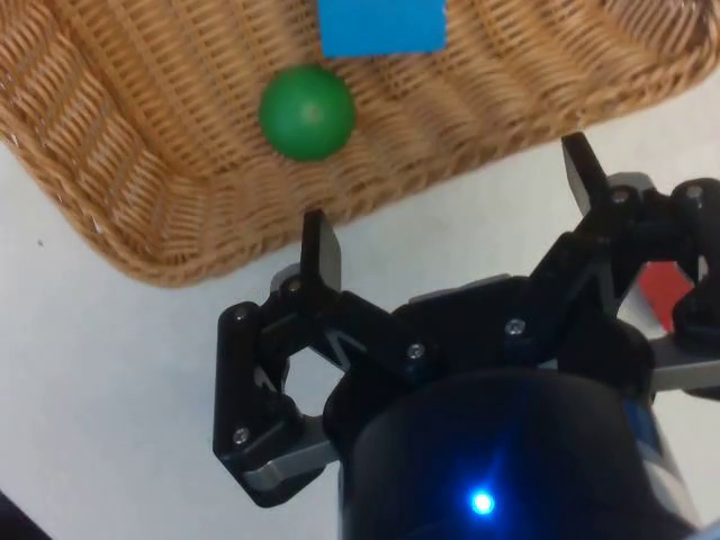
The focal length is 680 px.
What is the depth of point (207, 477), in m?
0.519
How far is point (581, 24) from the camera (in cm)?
30.8
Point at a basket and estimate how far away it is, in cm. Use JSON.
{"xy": [131, 96], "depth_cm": 33.4}
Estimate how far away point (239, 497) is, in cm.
53.2
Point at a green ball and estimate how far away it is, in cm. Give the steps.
Pixel: (306, 104)
Edge pixels: (273, 79), (341, 146)
Apparent size = √((341 − 273)² + (146 − 79)²) = 95 px
Physical size ≈ 4.2 cm
Depth = focal length × physical size ÷ apparent size = 680 × 4.2 ÷ 95 = 30.1 cm
